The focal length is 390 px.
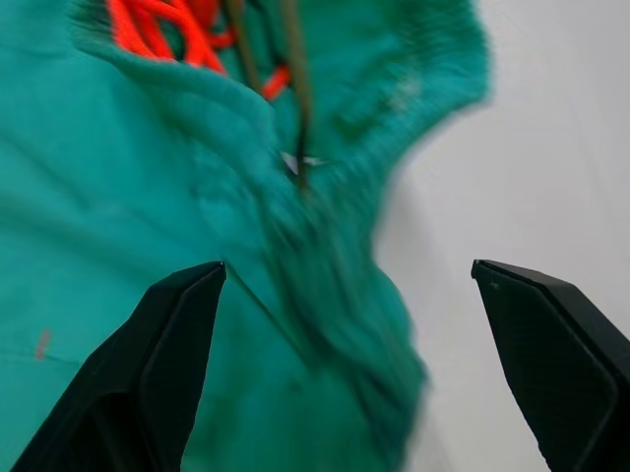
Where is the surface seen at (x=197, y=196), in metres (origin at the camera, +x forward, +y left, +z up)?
(0.152, 0.044, 0.015)

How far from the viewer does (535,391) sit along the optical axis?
0.08 meters

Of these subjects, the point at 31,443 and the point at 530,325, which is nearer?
the point at 31,443

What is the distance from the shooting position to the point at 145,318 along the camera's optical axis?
0.07 meters

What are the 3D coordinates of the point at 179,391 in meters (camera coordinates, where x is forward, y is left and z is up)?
(0.074, 0.025, -0.030)

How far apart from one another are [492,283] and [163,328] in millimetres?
77

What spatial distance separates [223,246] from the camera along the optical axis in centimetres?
14.6

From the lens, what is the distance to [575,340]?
6.7 centimetres

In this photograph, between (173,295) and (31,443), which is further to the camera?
(173,295)

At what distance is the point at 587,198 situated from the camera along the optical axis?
0.892 ft

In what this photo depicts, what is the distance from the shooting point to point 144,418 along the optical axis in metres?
0.06

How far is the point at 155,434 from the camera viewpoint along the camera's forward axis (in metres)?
0.06

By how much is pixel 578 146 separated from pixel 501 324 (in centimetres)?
25.0

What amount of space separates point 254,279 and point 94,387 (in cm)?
8.5

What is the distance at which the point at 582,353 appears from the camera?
0.214 ft

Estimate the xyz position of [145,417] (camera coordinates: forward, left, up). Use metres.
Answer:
(0.062, 0.026, -0.029)

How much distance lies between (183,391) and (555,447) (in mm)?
71

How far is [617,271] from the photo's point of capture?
0.889ft

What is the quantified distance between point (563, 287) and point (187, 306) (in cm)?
7.5

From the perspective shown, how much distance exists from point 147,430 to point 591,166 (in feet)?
1.07
